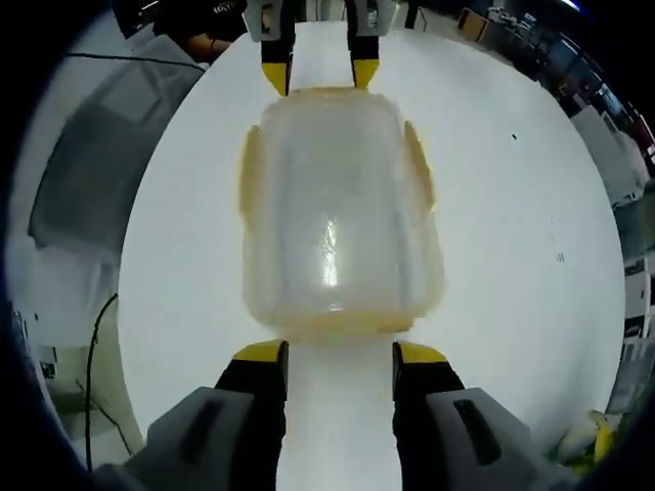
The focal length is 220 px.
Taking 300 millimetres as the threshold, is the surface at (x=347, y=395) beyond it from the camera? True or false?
false
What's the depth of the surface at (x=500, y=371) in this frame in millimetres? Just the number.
153
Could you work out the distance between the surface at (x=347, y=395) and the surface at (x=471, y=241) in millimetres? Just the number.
186
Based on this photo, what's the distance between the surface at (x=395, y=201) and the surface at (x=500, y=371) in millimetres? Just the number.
219
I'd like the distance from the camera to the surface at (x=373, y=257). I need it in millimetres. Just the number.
183
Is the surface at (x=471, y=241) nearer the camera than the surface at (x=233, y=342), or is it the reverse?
surface at (x=233, y=342)
